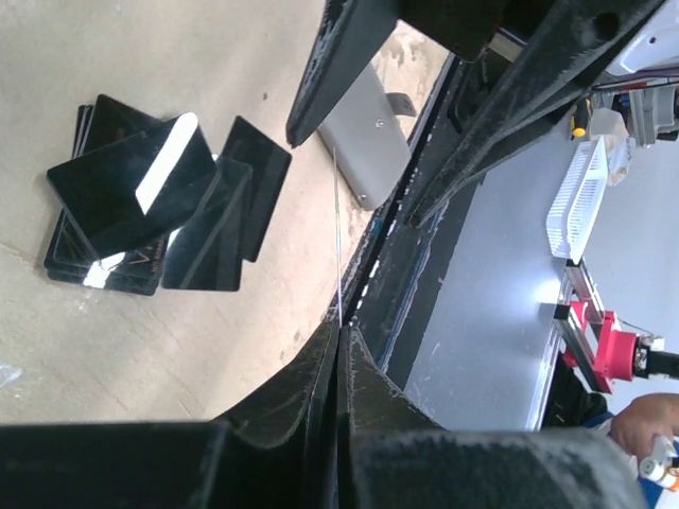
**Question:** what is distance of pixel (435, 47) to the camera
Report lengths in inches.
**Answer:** Roughly 19 in

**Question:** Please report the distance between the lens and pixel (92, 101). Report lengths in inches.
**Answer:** Roughly 9 in

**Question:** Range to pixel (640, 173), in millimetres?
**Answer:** Roughly 2550 mm

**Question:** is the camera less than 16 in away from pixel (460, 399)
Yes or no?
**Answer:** No

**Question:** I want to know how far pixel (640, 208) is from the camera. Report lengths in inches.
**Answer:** Roughly 97 in

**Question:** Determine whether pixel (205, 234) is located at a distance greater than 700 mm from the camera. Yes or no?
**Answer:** No

